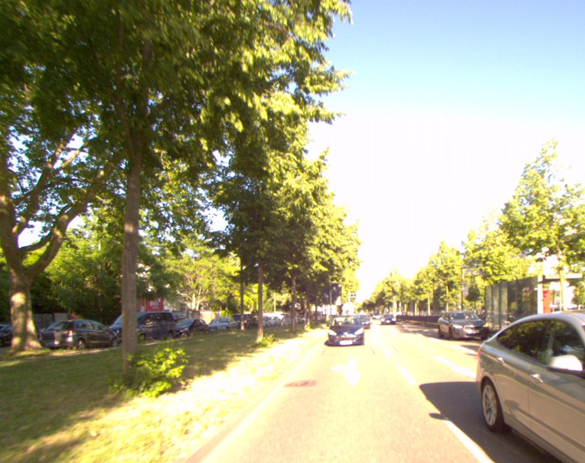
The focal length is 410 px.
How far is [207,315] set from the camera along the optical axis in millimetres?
63040

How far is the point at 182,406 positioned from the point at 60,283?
36.6 m

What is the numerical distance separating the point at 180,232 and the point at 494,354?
47.8ft

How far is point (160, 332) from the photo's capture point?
988 inches

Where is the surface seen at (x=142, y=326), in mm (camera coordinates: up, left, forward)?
(-5321, 8120, 23655)

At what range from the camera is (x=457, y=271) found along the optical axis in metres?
34.1

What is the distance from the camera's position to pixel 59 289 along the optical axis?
35.0 meters

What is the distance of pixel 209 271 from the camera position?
236ft

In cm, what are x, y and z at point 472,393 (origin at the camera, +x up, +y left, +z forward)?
(-220, -251, 514)

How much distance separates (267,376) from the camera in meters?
10.0

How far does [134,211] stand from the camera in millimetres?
7783

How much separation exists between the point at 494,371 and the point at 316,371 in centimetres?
789

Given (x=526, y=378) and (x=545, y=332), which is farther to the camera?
(x=545, y=332)

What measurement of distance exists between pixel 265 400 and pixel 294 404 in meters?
0.59

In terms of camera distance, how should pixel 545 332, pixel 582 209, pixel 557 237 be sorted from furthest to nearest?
pixel 582 209 > pixel 557 237 > pixel 545 332

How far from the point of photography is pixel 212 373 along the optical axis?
1021 centimetres

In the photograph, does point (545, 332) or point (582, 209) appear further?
point (582, 209)

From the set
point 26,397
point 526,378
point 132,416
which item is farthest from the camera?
point 26,397

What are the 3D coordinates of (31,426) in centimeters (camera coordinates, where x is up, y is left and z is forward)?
(-263, 345, 566)

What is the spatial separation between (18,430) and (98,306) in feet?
123

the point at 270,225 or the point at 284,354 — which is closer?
the point at 284,354

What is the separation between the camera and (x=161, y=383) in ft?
23.3

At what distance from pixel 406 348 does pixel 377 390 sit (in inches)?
363
